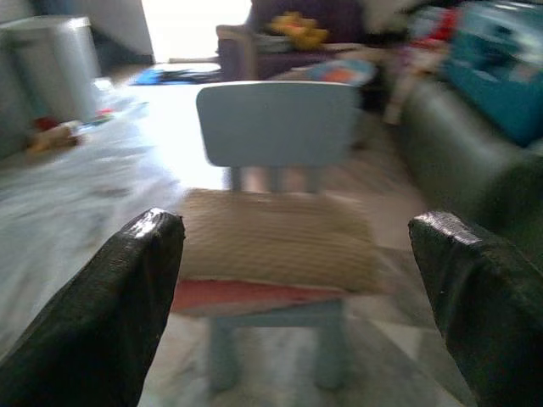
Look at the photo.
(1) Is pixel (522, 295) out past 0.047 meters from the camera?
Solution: Yes.
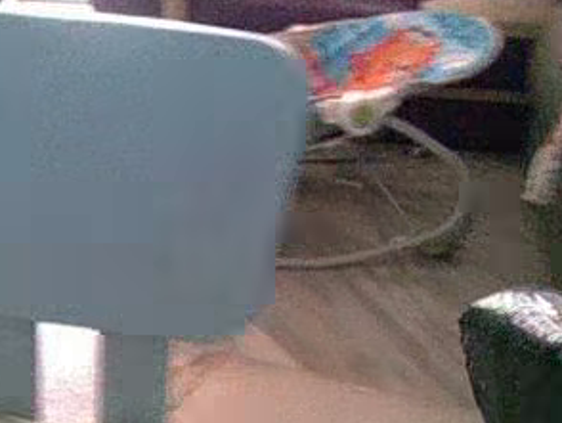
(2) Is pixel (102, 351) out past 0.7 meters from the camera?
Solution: No.
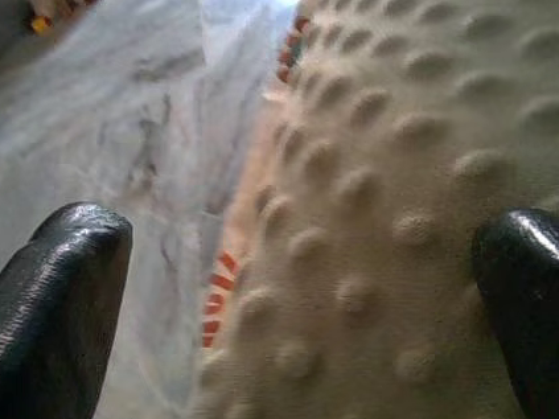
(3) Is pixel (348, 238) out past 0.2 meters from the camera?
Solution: No.
